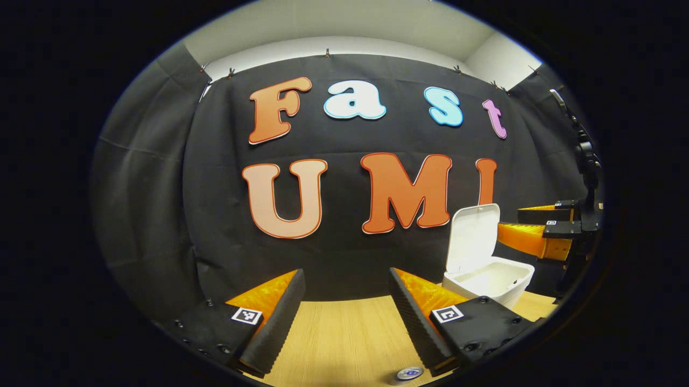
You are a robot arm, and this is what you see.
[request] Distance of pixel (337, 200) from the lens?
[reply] ~0.560 metres
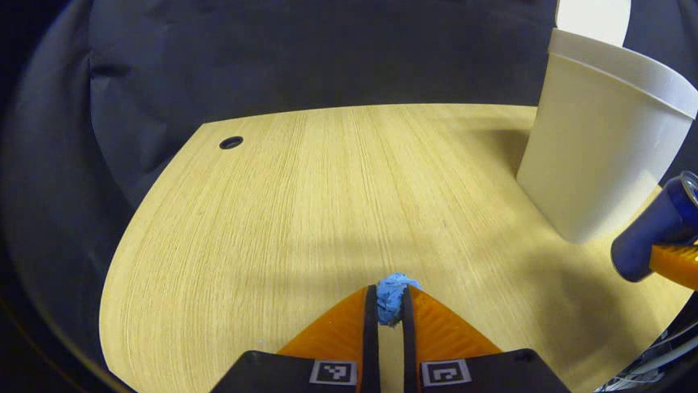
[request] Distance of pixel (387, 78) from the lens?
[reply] ~0.536 metres
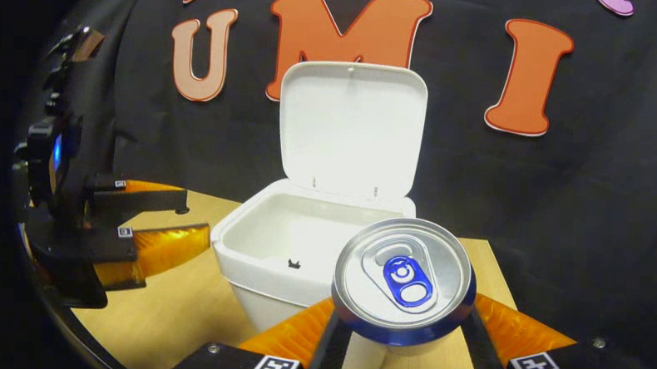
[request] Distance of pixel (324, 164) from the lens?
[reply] ~0.379 metres
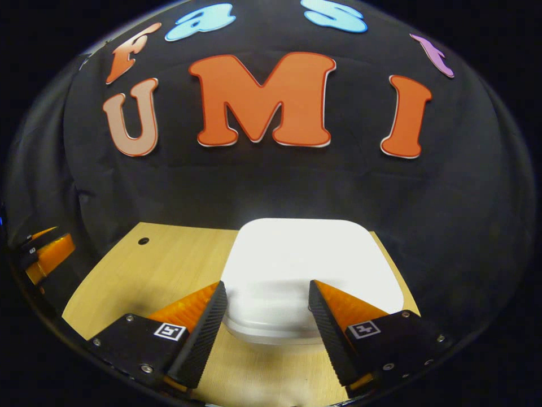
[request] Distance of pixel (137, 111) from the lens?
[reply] ~0.367 metres
